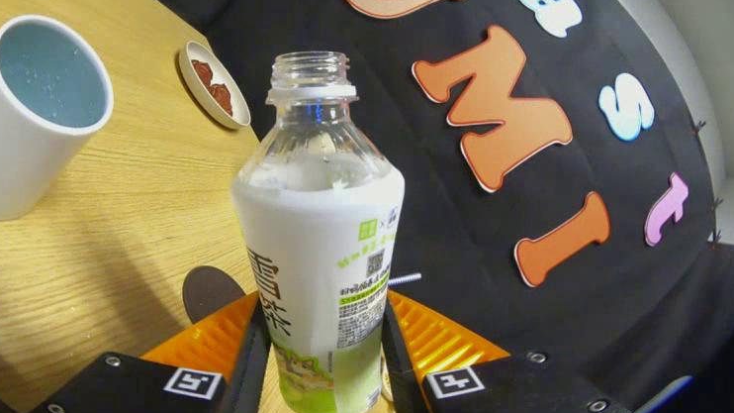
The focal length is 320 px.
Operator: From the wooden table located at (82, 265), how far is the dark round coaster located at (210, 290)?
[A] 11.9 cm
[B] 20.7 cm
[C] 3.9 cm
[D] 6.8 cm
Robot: A
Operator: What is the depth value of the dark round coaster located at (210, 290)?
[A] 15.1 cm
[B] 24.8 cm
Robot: B
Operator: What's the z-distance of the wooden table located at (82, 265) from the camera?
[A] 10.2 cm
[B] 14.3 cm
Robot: B
